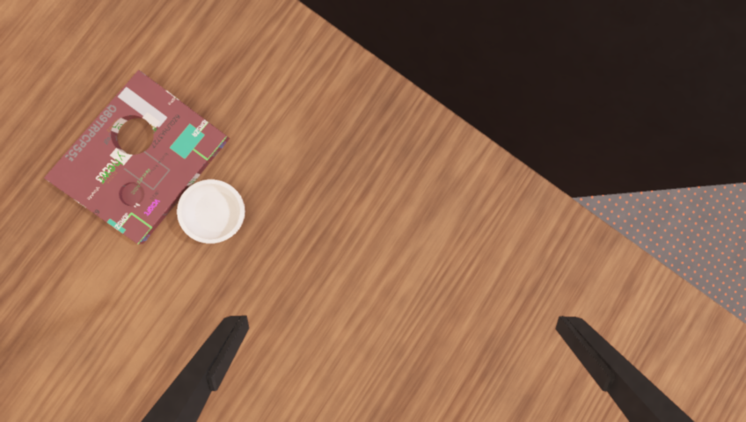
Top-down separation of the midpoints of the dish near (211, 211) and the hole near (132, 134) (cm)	10.1
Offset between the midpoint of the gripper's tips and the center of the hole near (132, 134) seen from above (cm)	23.9
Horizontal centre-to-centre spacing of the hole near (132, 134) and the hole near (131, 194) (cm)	5.5
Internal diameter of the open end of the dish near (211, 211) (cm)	5.2
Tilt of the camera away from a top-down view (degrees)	6
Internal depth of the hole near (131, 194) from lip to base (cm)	0.4
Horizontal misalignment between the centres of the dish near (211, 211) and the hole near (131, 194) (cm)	7.4
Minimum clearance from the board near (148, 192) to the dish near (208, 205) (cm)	0.6
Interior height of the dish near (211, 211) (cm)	1.1
